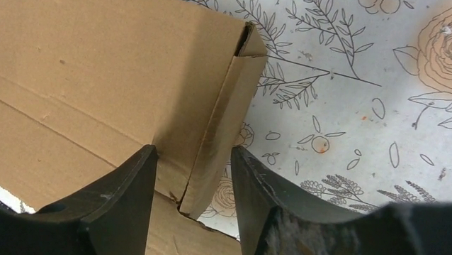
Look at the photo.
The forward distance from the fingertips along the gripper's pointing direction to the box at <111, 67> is 3.4 centimetres.
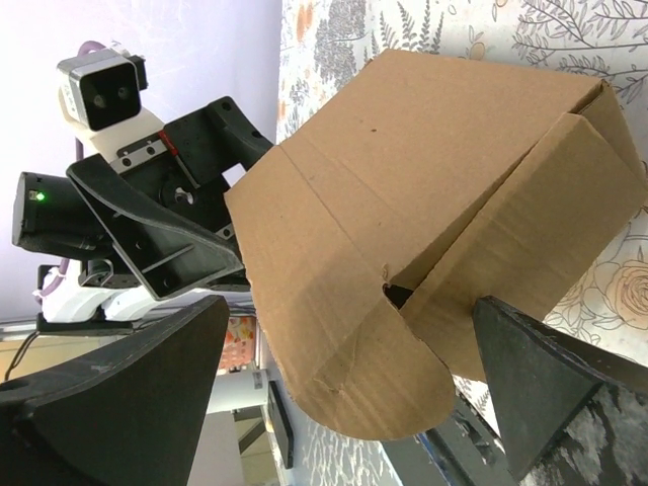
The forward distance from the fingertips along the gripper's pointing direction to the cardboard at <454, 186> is 2.7 centimetres.
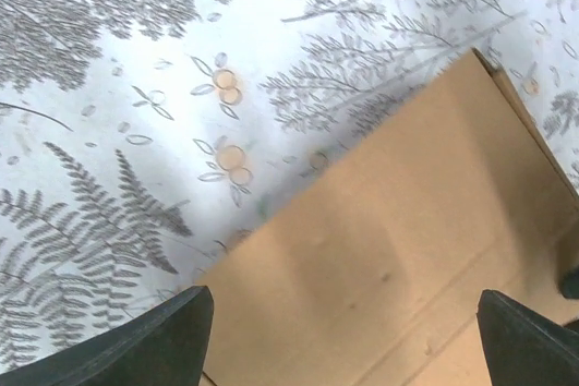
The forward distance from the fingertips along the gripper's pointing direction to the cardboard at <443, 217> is 5.5 centimetres.
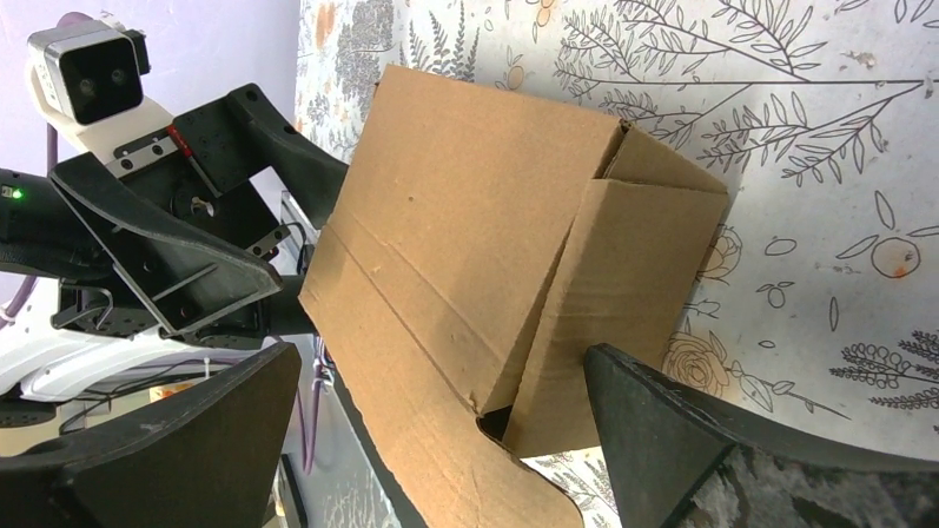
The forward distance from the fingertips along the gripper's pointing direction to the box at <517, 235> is 2.8 centimetres.
